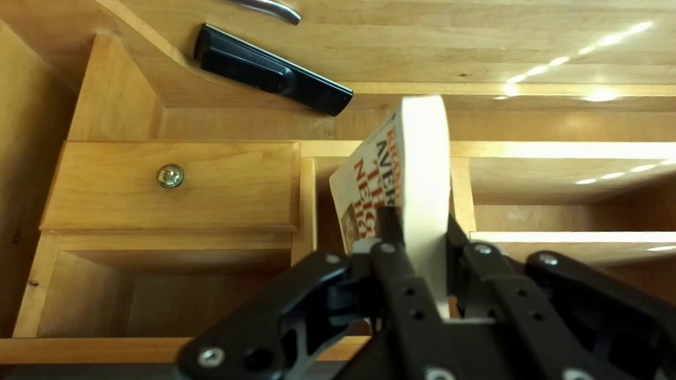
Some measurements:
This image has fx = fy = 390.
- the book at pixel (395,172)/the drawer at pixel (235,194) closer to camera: The book.
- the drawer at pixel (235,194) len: 0.205 m.
